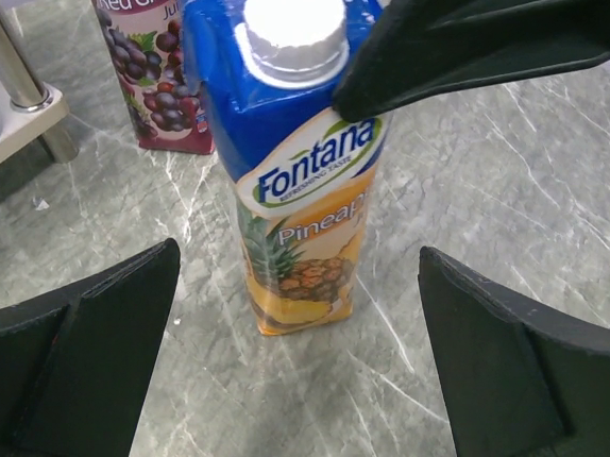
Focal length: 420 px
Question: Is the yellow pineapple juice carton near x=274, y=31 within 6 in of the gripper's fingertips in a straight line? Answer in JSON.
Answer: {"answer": true}

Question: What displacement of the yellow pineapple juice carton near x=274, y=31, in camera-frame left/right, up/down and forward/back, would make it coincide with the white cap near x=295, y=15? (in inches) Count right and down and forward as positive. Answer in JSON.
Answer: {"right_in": 0.2, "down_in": -0.2, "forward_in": 0.1}

